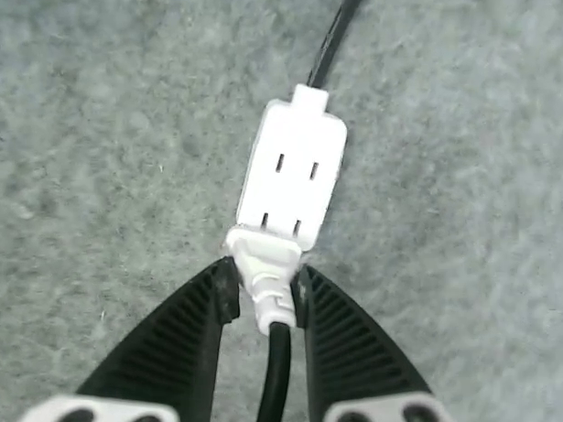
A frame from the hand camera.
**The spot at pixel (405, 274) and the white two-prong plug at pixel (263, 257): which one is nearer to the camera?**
white two-prong plug at pixel (263, 257)

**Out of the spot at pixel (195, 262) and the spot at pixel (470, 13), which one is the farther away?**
spot at pixel (195, 262)

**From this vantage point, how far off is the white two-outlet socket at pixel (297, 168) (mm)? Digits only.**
156

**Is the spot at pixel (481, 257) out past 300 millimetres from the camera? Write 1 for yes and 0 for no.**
0

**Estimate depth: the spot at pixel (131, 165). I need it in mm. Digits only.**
162

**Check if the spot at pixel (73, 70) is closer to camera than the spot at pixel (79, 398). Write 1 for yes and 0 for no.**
0

